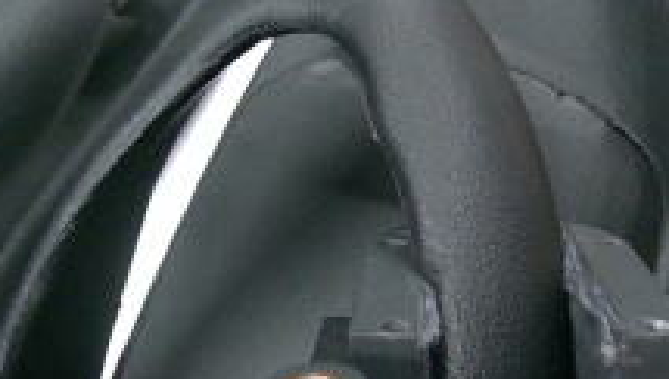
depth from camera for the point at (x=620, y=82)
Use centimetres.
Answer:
Approximately 13.0 centimetres.
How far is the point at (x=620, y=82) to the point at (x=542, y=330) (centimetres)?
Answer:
Approximately 7.1 centimetres.
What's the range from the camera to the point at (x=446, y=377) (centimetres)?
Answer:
Approximately 7.7 centimetres.
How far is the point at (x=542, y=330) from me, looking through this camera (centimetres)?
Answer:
Approximately 7.9 centimetres.
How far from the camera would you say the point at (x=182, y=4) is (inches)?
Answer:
Approximately 8.3 inches.
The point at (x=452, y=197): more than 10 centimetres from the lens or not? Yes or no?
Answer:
No.
